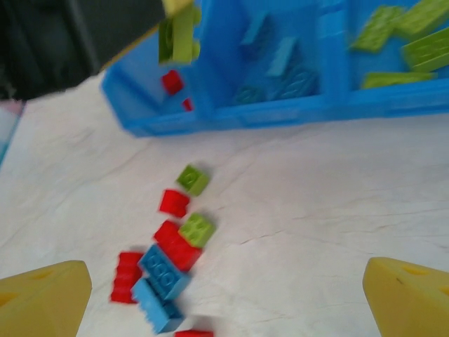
Question: Without any mirroring error, which side of the gripper does the red lego at (x=177, y=248) show up on in the camera image, left or right?
Answer: left

Question: Asked to hand over the left-hand one of the two as seen in the picture, which would you give, the lime green lego at (x=379, y=27) or the red lego at (x=177, y=248)?
Answer: the red lego

Question: To make the small blue brick at (x=169, y=281)'s bounding box enclose the lime green lego at (x=379, y=27) as well, do you extend it on the left or right side?
Answer: right

